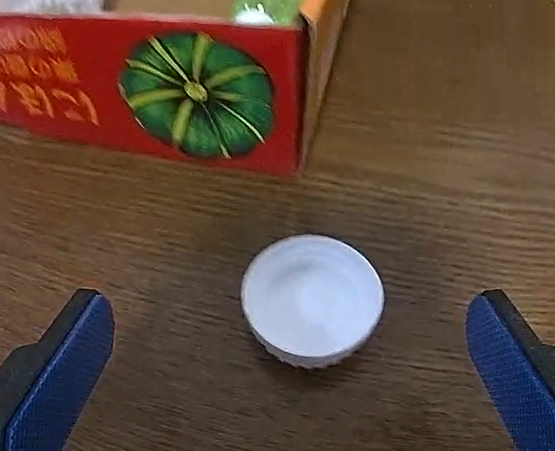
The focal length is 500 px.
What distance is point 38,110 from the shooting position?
0.641ft

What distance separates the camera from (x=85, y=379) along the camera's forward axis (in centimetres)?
9.8

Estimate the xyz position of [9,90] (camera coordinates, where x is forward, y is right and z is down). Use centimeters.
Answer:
(18.9, -11.6, -5.5)

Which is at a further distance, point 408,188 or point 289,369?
point 408,188

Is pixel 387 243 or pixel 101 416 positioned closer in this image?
pixel 101 416

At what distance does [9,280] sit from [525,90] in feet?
0.81

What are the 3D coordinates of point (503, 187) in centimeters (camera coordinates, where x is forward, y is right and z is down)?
(18.8, 9.1, -1.3)

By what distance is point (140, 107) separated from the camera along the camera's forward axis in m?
0.18

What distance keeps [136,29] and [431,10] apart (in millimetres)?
197

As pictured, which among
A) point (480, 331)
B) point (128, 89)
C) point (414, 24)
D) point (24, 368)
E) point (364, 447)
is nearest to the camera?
point (24, 368)

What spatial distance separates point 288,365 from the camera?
150 millimetres

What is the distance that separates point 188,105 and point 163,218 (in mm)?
43

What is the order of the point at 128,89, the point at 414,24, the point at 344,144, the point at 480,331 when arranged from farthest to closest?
the point at 414,24, the point at 344,144, the point at 128,89, the point at 480,331

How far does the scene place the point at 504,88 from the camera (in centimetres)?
22.5

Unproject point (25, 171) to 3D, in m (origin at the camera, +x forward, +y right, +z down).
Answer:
(0.200, -0.111, -0.020)

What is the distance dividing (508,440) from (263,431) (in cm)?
7.3

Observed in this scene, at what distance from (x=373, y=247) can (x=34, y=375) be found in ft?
0.40

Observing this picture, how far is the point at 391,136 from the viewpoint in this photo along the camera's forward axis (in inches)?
8.12

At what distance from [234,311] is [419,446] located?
0.235 ft

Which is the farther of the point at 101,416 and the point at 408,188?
the point at 408,188

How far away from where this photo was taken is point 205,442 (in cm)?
13.6

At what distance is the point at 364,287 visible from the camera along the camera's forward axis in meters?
0.15

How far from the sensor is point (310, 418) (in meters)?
0.14
